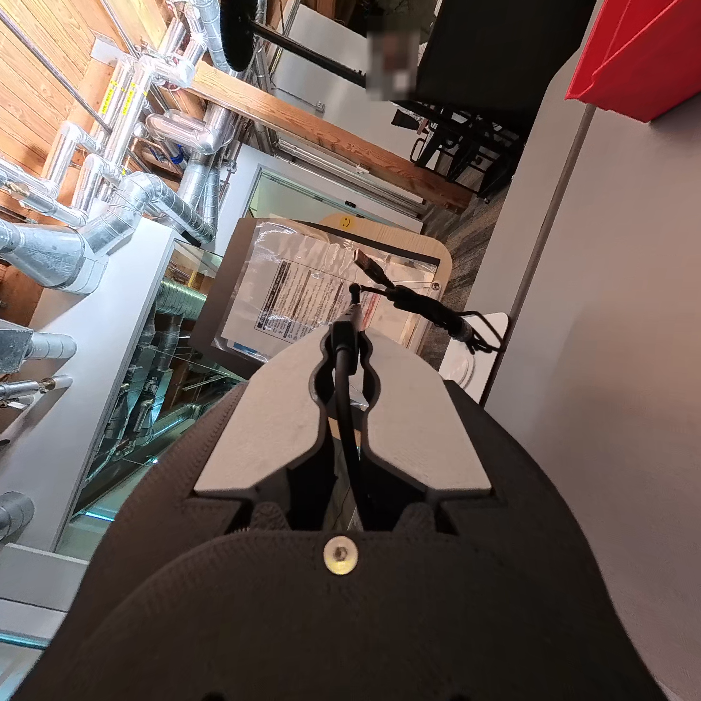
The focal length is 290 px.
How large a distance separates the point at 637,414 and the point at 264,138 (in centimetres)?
481.3

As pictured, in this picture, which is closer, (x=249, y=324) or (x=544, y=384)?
(x=544, y=384)

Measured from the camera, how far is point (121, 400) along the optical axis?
3180 millimetres

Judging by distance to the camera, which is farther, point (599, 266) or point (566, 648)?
point (599, 266)

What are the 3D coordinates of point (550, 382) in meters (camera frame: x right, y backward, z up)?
(0.237, -0.349, -0.038)

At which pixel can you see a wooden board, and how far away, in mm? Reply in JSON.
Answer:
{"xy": [394, 237], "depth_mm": 465}

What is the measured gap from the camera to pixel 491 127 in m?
2.299

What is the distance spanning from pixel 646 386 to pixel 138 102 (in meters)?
3.335

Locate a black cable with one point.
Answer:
(343,383)

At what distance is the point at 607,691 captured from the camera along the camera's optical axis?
0.037 m

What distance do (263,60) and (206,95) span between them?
105.4 centimetres

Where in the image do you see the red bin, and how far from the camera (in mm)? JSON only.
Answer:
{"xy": [641, 57], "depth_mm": 282}

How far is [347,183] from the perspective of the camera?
15.058ft

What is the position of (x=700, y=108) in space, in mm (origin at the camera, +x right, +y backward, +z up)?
(354, -298, 245)

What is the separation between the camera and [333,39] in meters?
4.537

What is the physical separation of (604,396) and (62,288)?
3124mm

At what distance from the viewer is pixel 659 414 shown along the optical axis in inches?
9.35

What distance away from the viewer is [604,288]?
1.067ft

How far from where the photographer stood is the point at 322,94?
4556mm

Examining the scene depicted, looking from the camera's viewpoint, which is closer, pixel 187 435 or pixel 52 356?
pixel 187 435
